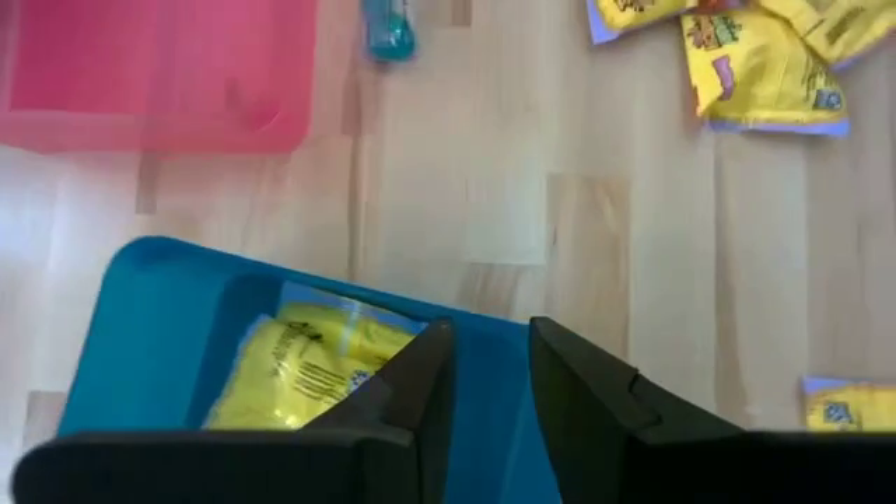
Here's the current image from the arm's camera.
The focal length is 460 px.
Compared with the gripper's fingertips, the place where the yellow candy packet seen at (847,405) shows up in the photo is lower.
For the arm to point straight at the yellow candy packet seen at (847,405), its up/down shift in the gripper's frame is 9 centimeters down.
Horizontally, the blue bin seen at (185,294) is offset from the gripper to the left.
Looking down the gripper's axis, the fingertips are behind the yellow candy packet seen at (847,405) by 8 centimeters.
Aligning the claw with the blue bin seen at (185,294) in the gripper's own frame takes 13 centimeters left and 3 centimeters down.
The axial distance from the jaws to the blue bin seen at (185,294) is 9 centimeters.
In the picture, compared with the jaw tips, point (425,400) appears lower.
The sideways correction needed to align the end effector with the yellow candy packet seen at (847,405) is 18 centimeters right.
